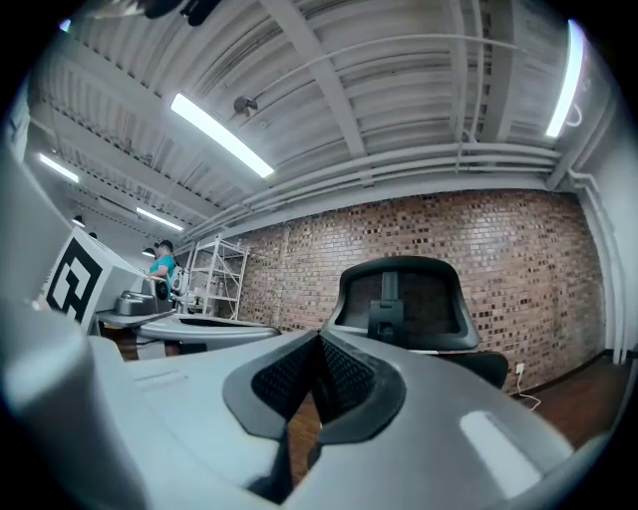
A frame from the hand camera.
From where the picture was taken, the surface at (417, 171) is about 1.4 metres away.
The depth at the surface at (309, 267) is 1.9 metres.
The camera sees the surface at (421, 139) at a depth of 1.4 metres.
The Euclidean distance from the surface at (309, 267) to the surface at (212, 216) measures 2.5 metres.
Measured from the camera, the surface at (212, 216) is 2.7 metres away.
